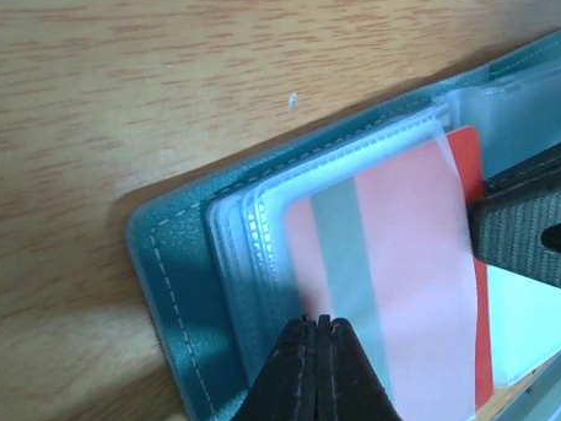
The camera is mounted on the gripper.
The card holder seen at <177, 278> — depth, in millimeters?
I'd estimate 84 millimeters.
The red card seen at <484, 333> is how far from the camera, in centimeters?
That's 13.4 centimeters.
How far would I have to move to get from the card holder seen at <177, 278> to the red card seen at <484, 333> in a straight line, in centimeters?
Close to 9.3 centimeters.
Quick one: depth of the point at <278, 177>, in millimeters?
It's about 86 millimeters away.
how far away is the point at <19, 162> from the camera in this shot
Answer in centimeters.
Around 6.6 centimeters.
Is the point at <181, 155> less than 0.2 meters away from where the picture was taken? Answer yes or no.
Yes.
